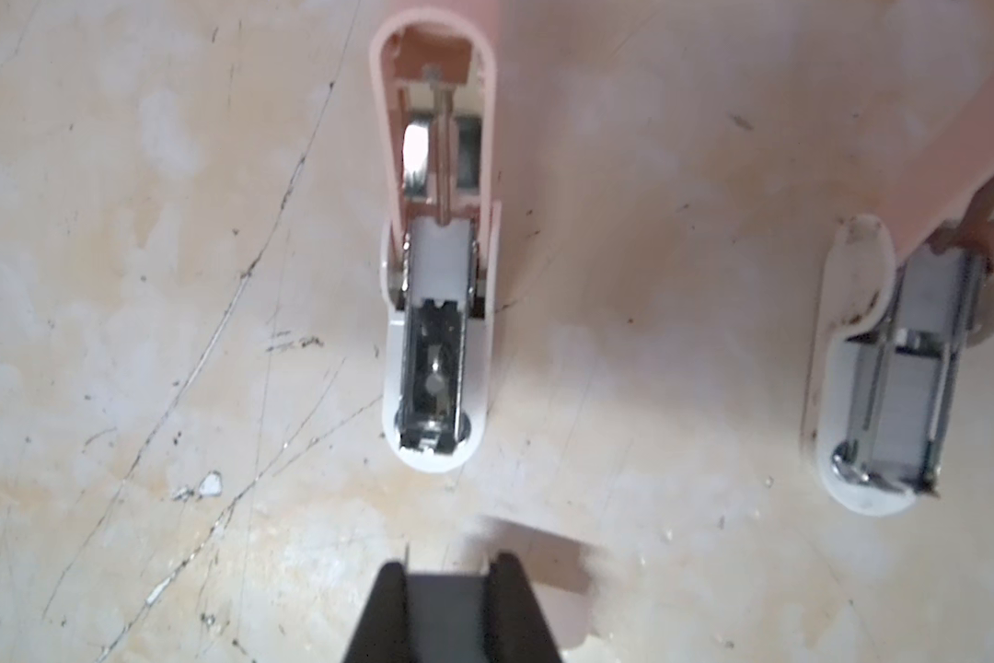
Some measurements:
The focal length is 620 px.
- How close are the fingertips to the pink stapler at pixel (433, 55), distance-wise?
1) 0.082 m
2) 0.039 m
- 1)
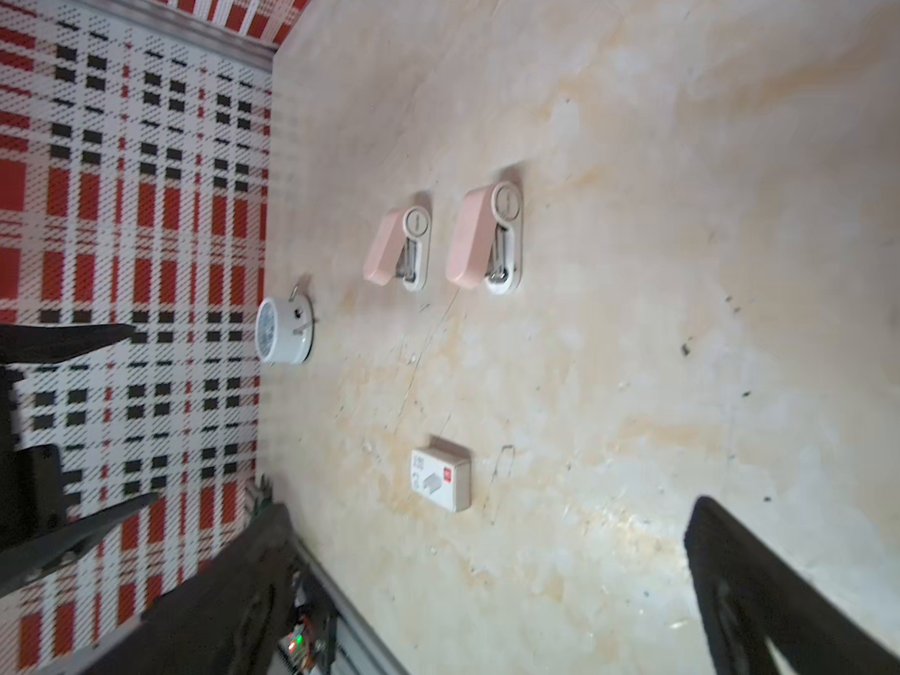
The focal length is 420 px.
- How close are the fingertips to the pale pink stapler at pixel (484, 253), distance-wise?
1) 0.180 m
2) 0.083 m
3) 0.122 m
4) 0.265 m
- 1)
